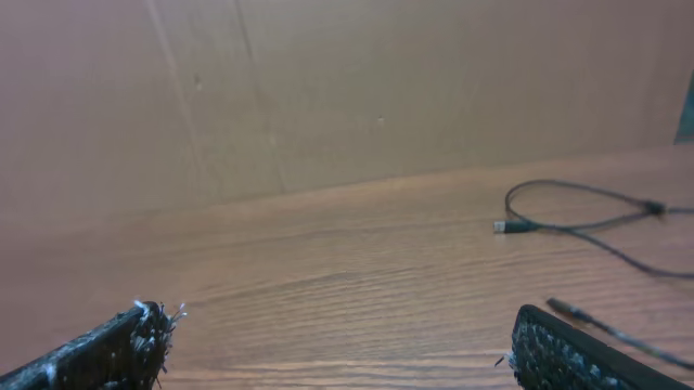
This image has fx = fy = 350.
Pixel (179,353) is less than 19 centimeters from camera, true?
No.

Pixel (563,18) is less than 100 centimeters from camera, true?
Yes.

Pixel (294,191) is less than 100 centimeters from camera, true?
Yes.

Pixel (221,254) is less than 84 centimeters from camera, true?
Yes.

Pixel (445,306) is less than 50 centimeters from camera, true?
Yes.

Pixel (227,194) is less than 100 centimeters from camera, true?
Yes.

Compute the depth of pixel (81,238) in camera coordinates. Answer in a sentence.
The estimated depth of pixel (81,238) from the camera is 63.7 centimeters.

